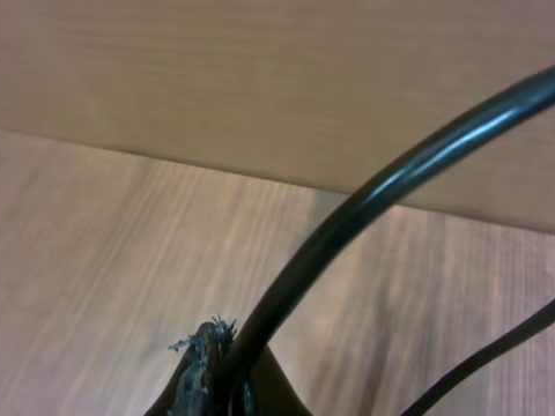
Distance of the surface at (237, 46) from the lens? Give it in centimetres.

16.7

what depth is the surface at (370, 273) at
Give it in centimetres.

21.2

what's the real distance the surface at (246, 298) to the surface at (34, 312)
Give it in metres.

0.133

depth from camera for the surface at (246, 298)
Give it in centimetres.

21.0

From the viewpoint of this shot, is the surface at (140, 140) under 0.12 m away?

no

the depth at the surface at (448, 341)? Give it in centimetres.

19.2

